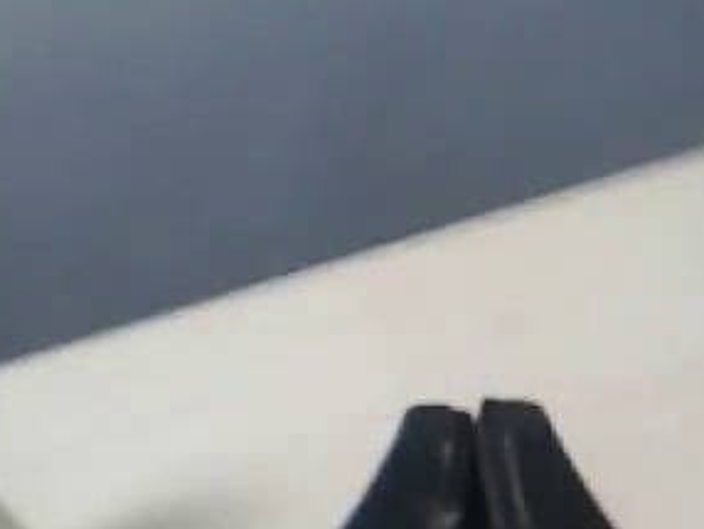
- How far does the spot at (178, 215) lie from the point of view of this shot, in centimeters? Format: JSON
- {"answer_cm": 96.9}
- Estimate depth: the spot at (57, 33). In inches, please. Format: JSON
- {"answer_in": 34.4}
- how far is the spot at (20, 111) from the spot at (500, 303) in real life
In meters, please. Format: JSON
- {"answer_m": 0.443}
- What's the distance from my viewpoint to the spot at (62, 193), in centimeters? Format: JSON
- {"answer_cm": 95.1}
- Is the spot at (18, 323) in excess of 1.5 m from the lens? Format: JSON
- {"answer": false}
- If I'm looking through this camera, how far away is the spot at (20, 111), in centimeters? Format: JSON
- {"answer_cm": 90.8}
